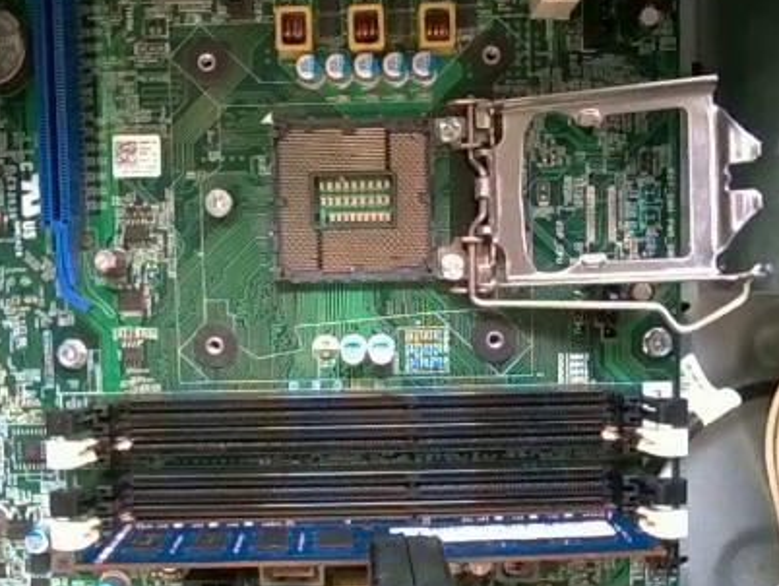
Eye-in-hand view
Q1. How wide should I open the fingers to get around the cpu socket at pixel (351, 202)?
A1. About 4.0 centimeters

